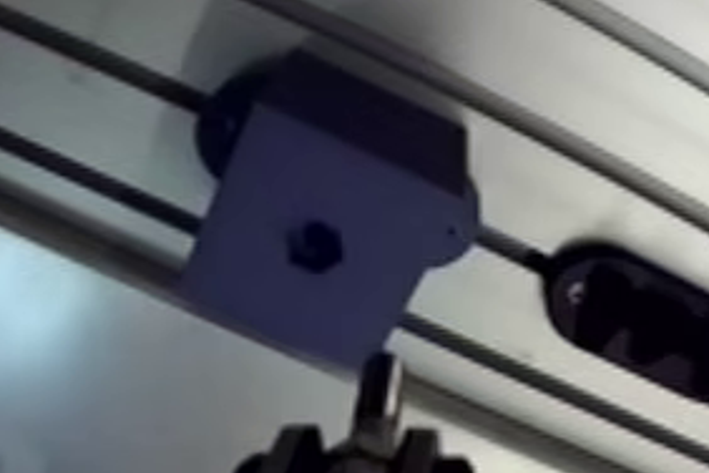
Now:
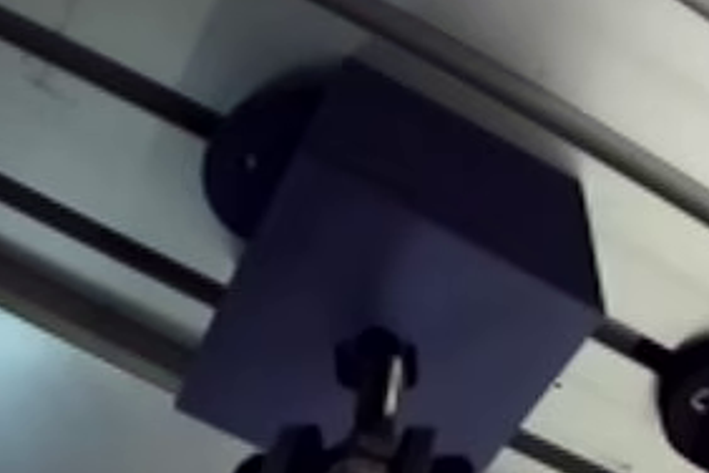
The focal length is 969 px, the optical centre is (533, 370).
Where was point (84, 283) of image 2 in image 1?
[108, 229]
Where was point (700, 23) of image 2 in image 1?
[543, 7]
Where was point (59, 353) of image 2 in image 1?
[88, 281]
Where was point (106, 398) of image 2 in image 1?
[126, 317]
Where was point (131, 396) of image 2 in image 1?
[144, 311]
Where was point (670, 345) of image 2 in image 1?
[548, 252]
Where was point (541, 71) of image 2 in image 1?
[436, 52]
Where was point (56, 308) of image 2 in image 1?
[87, 250]
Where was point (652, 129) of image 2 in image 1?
[516, 86]
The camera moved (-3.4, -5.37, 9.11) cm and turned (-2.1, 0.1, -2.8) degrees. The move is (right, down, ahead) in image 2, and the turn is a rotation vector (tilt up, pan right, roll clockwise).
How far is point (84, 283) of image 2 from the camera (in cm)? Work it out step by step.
In image 1: (108, 229)
Lens distortion: too large to triangulate
Depth ≈ 27.9 cm
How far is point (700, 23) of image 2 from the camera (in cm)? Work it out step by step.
In image 1: (543, 7)
Lens distortion: too large to triangulate
Depth ≈ 24.0 cm
